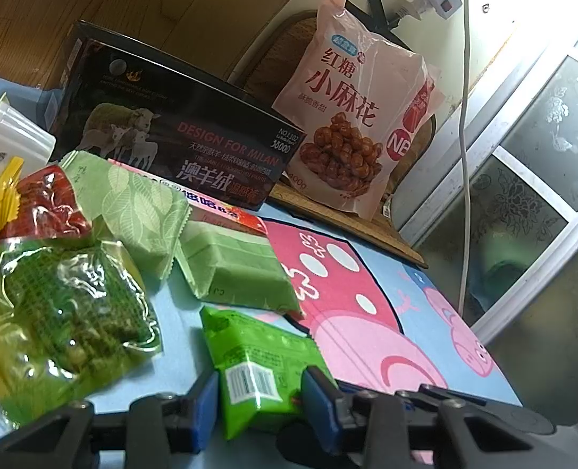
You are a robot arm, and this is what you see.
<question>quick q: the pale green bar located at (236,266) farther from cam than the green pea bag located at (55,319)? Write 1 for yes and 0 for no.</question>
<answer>1</answer>
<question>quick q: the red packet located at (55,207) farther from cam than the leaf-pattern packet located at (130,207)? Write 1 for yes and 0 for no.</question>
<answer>0</answer>
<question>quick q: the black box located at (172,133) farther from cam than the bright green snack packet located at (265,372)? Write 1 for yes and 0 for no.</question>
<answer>1</answer>
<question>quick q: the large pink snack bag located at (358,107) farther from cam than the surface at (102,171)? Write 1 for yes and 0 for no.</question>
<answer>1</answer>
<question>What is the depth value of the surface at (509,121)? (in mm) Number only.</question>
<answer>631</answer>
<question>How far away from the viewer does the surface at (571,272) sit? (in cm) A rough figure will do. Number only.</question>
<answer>48</answer>
